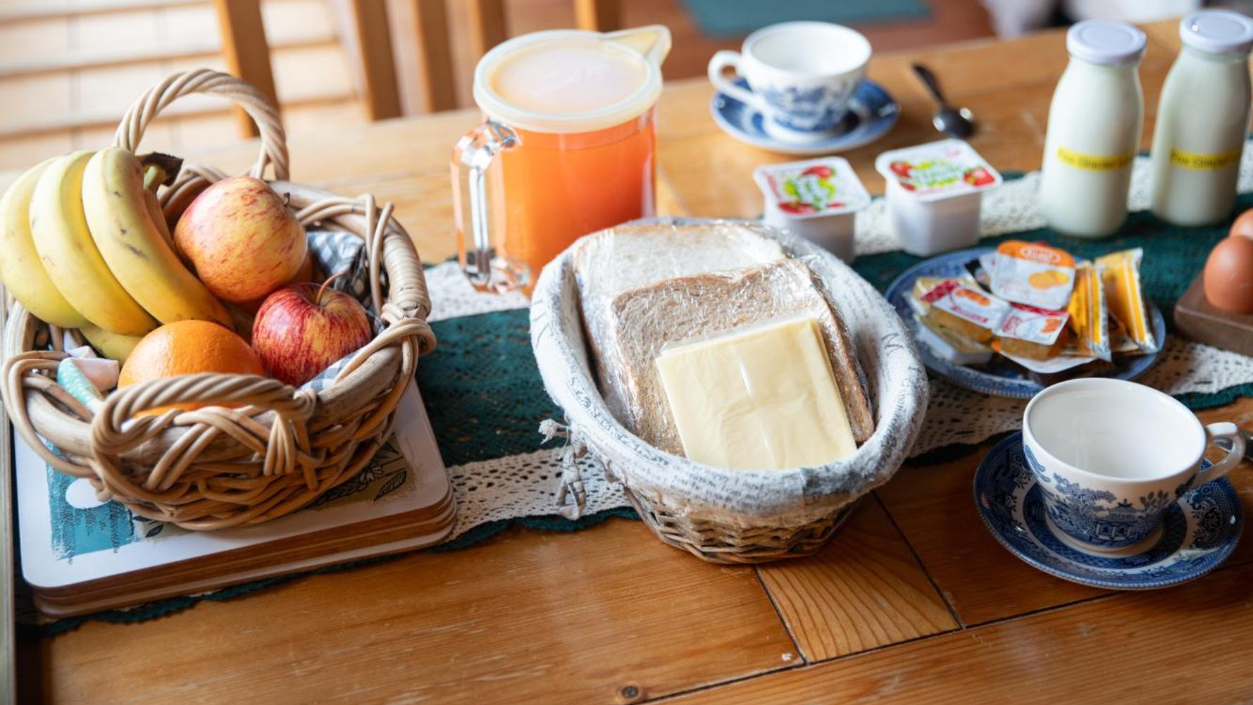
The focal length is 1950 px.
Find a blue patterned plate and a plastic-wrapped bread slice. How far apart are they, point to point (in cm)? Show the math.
Blue patterned plate: pixel (997, 367), depth ≈ 113.8 cm
Plastic-wrapped bread slice: pixel (713, 317), depth ≈ 105.3 cm
Offset in the image plane ≈ 16.9 cm
Depth offset = 113.8 - 105.3 = 8.5 cm
Distance = √(offset in the image plane² + depth offset²) = √(16.9² + 8.5²) = 18.9 cm
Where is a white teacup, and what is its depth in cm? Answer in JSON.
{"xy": [1116, 460], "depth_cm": 102.6}
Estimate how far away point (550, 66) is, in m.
1.198
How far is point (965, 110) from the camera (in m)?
1.434
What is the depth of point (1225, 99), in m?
1.227
